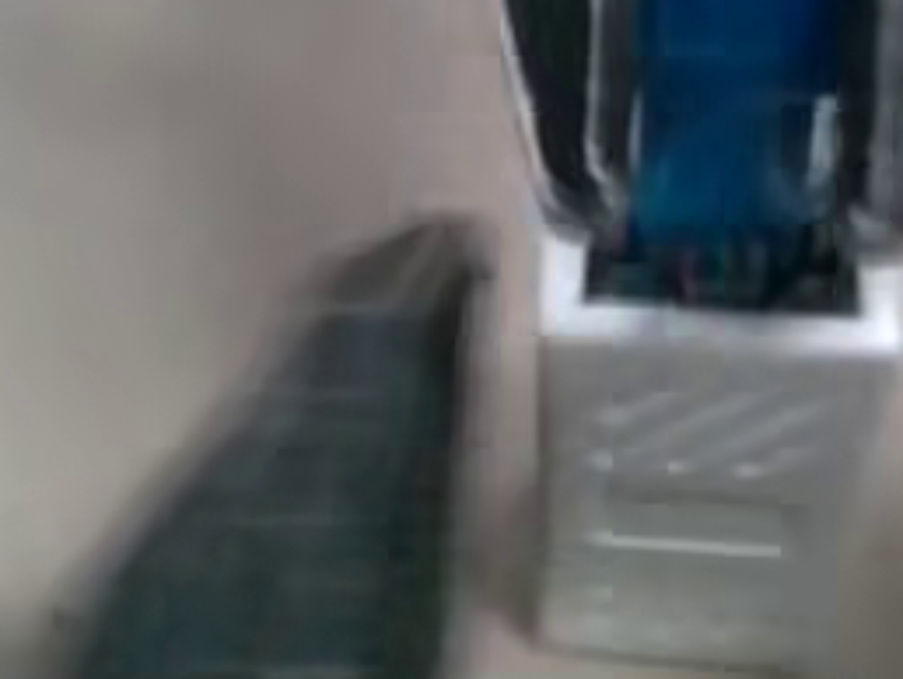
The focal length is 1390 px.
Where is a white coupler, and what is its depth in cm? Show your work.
Position in the image: (719, 449)
Opposite edges: (540, 447), (851, 475)
Apparent span = √((851 − 540)² + (475 − 447)²) = 312 px
True span ≈ 2.0 cm
Depth = focal length × true span / apparent span = 1390 × 2.0 / 312 = 8.9 cm
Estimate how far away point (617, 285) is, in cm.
8.4
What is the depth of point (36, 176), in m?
0.113
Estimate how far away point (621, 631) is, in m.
0.095
